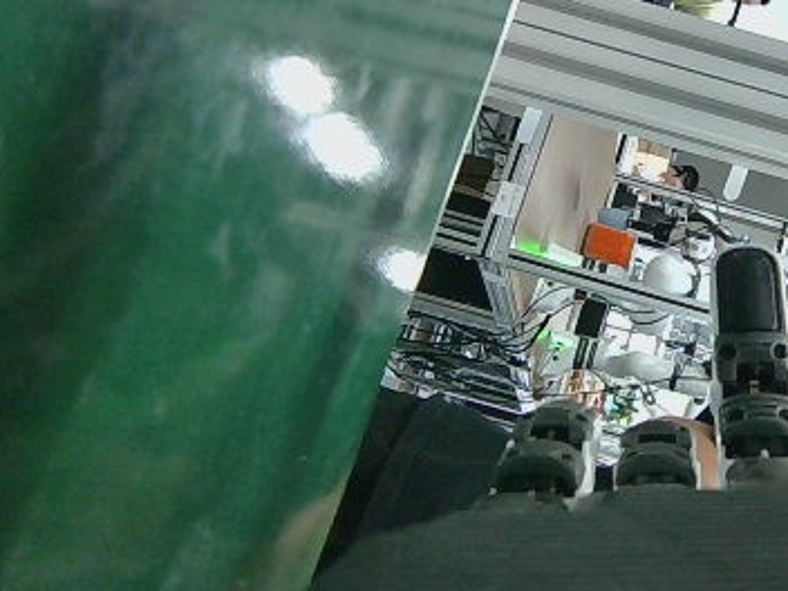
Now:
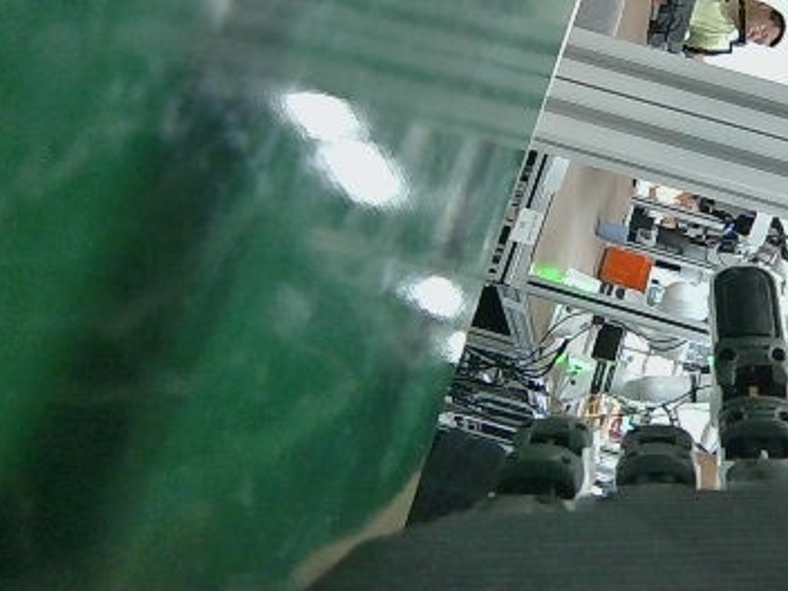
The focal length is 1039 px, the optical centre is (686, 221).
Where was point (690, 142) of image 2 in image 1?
[673, 94]
